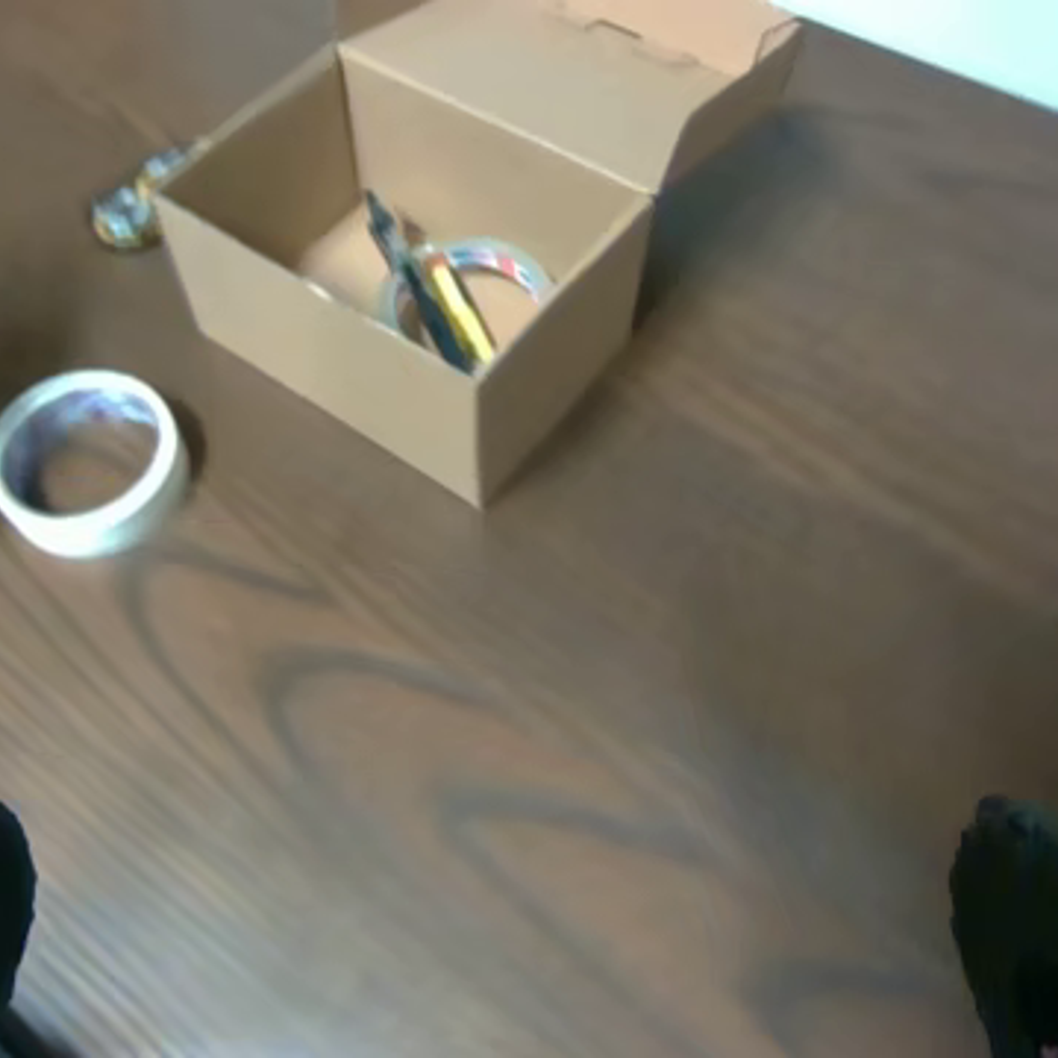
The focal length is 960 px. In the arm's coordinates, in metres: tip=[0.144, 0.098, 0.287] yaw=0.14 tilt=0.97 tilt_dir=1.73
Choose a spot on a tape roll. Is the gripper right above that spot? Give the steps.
Tape roll: at (83, 398)
Spot straight below the gripper: (506, 1040)
Gap right in the image: about -0.214 m
Gap up in the image: about 0.285 m
Image right, in the arm's axes = (cos(yaw), sin(yaw)) = (cos(0.14), sin(0.14)) = (0.990, 0.140)
Image up, in the arm's axes = (-sin(yaw), cos(yaw)) = (-0.140, 0.990)
Move = gap right * image right + gap up * image up = -0.214 * (0.990, 0.140) + 0.285 * (-0.140, 0.990) = (-0.252, 0.252) m
Goal = tip + move = (0.144, 0.098) + (-0.252, 0.252) = (-0.108, 0.350) m
Length of the move = sqrt((-0.252)^2 + 0.252^2) = 0.356 m
Lined up (within 0.02 m)? 0.356 >= 0.02, so no
